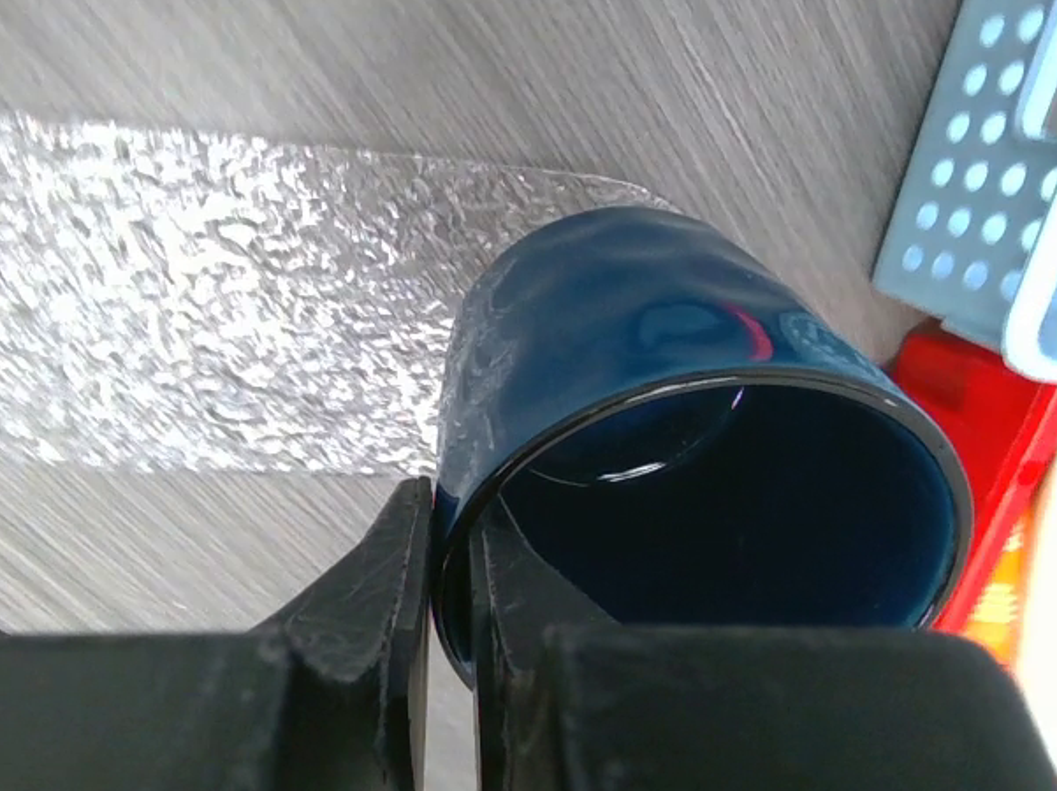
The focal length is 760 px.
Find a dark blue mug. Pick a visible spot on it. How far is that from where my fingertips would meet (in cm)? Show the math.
Where the fingertips would meet: at (449, 500), depth ≈ 14.9 cm
Dark blue mug: at (721, 473), depth ≈ 18.6 cm
Ahead = object depth - fingertip depth = 18.6 - 14.9 = 3.7 cm
Right of the fingertips ≈ 6.6 cm
Down from the fingertips ≈ -0.2 cm
Distance = sqrt(ahead^2 + right^2 + down^2) = sqrt(3.7^2 + 6.6^2 + (-0.2)^2) = 7.6 cm
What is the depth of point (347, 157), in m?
0.249
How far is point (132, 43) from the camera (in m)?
0.228
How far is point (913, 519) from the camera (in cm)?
13.8
